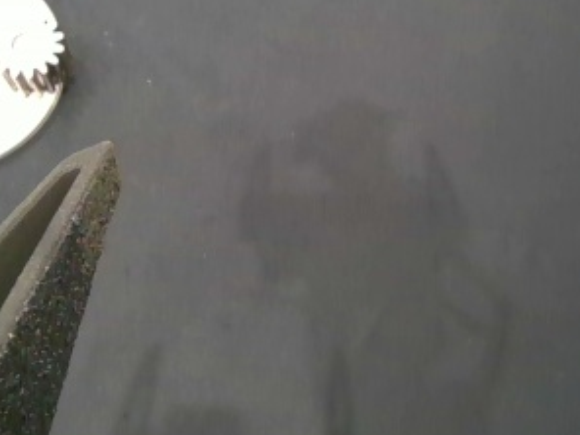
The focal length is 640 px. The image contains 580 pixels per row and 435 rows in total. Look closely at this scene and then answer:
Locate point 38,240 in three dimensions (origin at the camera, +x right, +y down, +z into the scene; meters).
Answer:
(-0.038, 0.003, 0.098)

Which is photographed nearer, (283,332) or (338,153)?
(283,332)

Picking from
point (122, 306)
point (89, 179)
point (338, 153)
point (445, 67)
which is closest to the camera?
point (89, 179)

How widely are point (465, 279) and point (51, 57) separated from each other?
0.28 metres

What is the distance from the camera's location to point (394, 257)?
0.39m

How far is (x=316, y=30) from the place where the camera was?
41.9 centimetres

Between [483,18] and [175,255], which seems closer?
[175,255]

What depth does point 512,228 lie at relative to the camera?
40.2 cm

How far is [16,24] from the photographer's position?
0.39m

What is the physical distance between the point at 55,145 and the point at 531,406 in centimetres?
32.0

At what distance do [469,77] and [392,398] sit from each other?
0.711 feet

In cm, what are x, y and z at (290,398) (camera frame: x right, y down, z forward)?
(0.1, 10.1, 35.8)

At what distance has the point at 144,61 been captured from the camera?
39.8cm

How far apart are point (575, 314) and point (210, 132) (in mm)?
252

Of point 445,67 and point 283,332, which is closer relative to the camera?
point 283,332

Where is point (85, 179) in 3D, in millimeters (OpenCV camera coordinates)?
(-35, -7, 111)

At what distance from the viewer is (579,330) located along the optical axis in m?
0.39

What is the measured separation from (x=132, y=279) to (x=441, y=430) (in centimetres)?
19.6

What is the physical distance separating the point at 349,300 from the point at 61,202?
0.938 feet

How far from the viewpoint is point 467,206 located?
0.40 metres

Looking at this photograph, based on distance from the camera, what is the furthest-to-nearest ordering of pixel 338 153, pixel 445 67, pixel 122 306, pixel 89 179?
pixel 445 67 → pixel 338 153 → pixel 122 306 → pixel 89 179

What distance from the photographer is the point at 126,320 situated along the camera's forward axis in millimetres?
358

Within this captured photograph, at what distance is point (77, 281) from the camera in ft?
0.35
